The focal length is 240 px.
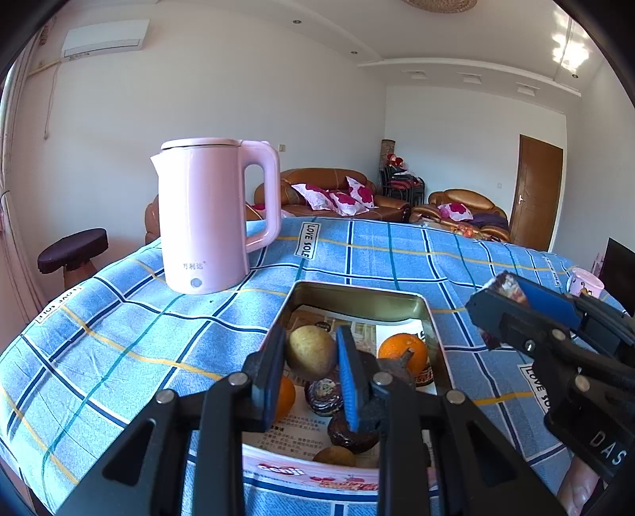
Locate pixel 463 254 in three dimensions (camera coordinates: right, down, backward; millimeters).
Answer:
(312, -35, -424)

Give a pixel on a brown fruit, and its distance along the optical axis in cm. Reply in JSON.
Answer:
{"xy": [310, 351], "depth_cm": 10.4}

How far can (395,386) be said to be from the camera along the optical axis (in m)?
0.072

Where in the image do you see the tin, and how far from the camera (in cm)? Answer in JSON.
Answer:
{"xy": [356, 295], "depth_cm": 27.3}

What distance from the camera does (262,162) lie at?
1.046 ft

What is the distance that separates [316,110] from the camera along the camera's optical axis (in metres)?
2.715

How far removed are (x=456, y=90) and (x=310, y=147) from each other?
3.020 metres

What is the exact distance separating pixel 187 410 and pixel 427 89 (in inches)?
199.26

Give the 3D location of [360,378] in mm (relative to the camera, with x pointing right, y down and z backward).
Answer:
(18, 38, -80)

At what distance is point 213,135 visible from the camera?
75.95 inches

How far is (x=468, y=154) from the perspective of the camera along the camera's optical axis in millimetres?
3128

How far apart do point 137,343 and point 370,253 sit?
38.7 cm

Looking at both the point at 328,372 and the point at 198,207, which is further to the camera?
the point at 198,207

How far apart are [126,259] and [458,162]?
451.2cm

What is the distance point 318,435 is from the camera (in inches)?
5.90

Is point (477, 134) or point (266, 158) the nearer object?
point (266, 158)

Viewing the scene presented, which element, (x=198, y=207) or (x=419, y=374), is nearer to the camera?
(x=419, y=374)

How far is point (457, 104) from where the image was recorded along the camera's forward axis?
289.0 cm

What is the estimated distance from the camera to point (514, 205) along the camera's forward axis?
2852mm
